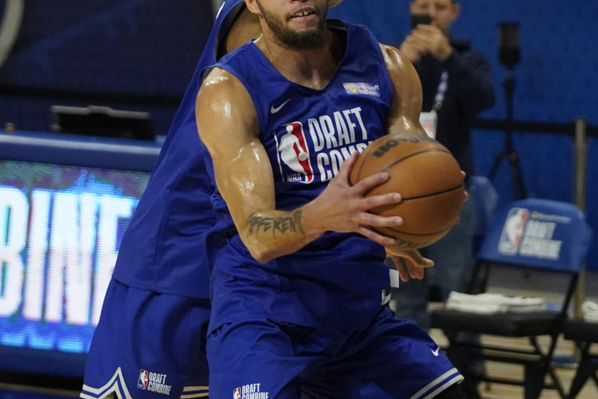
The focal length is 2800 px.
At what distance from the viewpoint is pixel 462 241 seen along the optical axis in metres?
16.0

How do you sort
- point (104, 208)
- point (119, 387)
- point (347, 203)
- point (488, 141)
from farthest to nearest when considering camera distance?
1. point (488, 141)
2. point (104, 208)
3. point (119, 387)
4. point (347, 203)

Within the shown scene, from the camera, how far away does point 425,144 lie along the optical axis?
7504 mm

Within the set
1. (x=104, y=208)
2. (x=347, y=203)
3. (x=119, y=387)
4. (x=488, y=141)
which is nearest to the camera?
(x=347, y=203)

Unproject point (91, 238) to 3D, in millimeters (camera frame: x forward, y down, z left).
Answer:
(14099, 194, 1046)

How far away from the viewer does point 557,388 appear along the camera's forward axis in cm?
1427

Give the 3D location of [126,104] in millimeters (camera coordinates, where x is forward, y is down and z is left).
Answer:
(26164, -892, 1610)

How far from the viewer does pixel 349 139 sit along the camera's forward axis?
8.06m

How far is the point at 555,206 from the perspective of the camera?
15.4 meters

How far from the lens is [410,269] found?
8.05 m

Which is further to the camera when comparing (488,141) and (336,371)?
(488,141)

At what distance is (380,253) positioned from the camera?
8.18 metres

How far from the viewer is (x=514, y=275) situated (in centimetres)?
2435

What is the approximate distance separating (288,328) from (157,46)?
18.3 meters

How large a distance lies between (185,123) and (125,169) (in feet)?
16.8

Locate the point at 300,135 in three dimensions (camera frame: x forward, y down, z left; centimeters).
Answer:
(796, -18, 0)

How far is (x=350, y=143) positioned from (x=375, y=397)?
28.9 inches

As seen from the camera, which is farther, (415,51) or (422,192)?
(415,51)

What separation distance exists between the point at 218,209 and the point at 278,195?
0.36 m

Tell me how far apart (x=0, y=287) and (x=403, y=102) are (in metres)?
6.34

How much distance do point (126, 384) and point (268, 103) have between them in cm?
136

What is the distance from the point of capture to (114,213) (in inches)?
553

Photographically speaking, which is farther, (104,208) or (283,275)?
(104,208)
